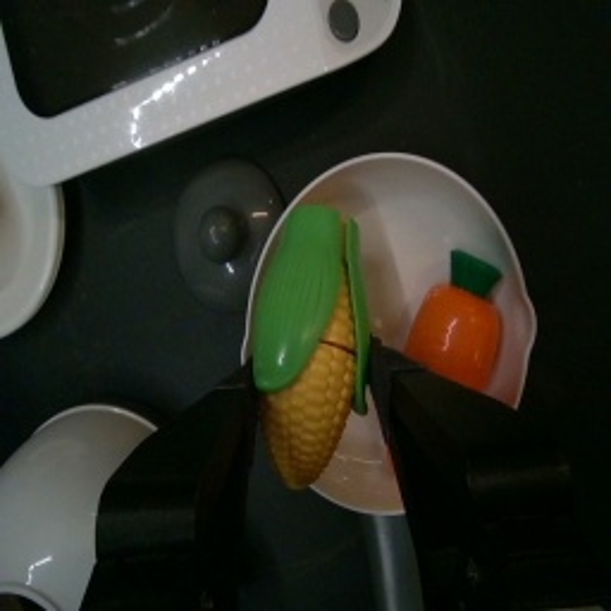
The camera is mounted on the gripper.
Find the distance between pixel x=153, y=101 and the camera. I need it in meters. Around 0.158 meters.
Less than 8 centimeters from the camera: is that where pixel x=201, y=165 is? Nope.
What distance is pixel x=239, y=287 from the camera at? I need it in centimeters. Around 19.3 centimeters.
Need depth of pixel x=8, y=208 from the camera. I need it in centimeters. Around 19.5 centimeters.
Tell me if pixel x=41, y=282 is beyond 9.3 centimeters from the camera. Yep.
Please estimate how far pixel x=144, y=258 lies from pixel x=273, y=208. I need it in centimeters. Around 7.6 centimeters.
